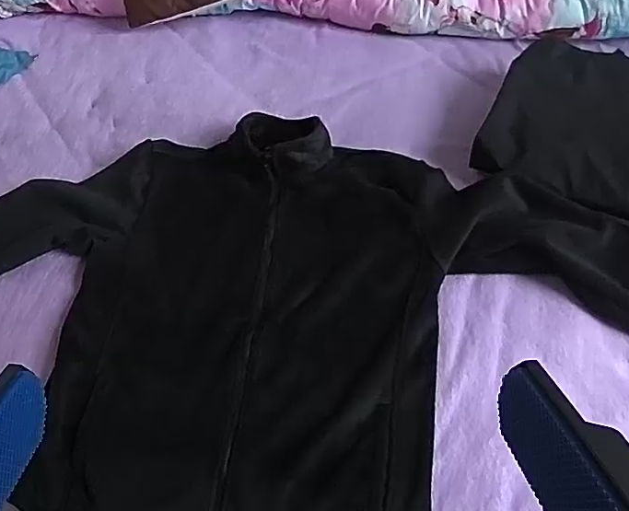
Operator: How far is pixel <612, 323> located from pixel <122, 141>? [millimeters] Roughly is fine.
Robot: roughly 854 mm
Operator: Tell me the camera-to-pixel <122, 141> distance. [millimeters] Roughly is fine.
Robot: roughly 967 mm
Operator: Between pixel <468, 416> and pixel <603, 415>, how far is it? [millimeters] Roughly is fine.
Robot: roughly 179 mm
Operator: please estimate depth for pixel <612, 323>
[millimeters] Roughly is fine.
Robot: roughly 702 mm
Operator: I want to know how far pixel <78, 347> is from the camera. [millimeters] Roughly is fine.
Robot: roughly 701 mm
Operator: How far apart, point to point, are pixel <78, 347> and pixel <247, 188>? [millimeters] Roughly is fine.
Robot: roughly 346 mm
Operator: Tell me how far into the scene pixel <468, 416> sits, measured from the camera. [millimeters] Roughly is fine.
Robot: roughly 648 mm
